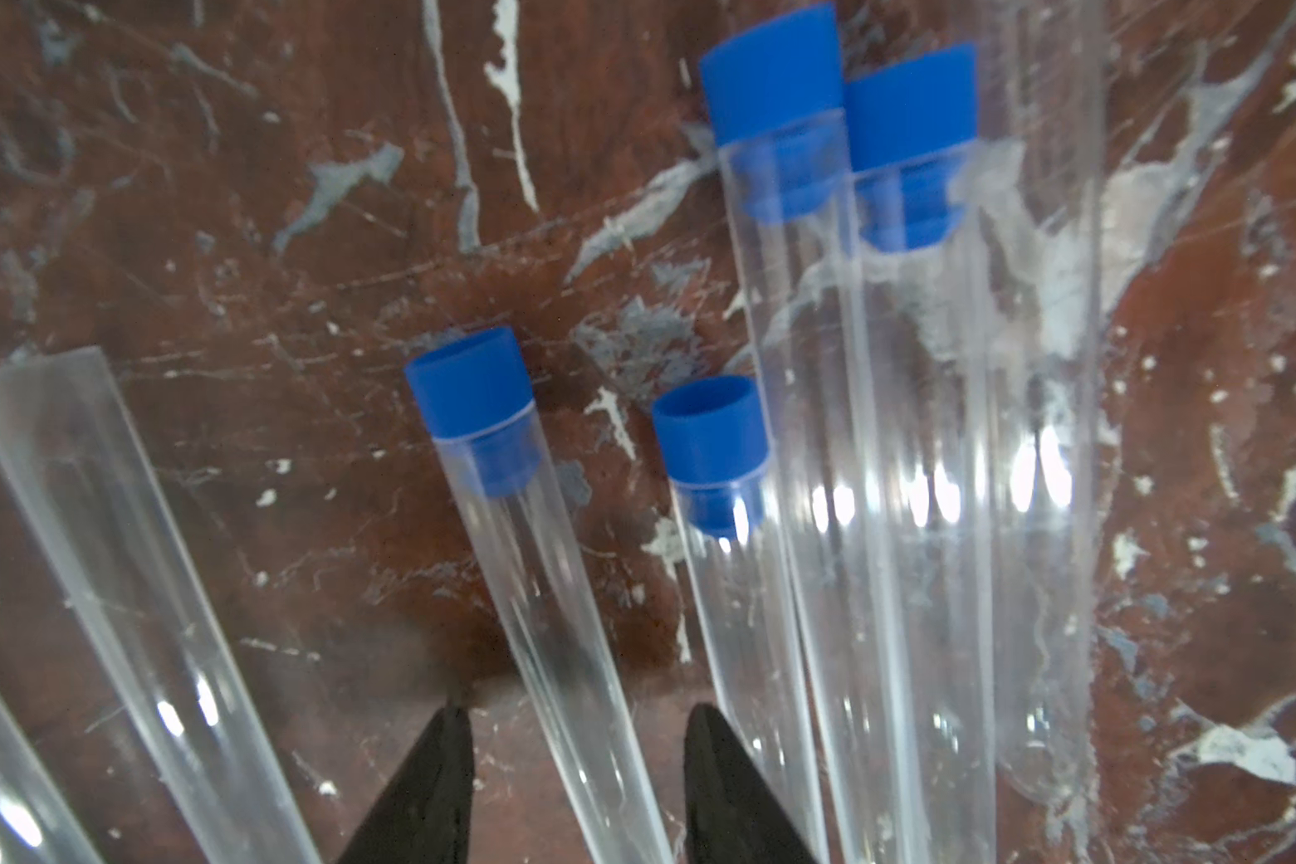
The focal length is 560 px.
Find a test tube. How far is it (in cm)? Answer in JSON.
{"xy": [471, 378], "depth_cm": 7.2}
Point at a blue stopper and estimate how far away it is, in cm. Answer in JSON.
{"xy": [708, 420], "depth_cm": 7.6}
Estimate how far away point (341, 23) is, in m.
0.071
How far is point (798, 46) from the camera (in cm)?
6.2
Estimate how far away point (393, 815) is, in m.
0.071
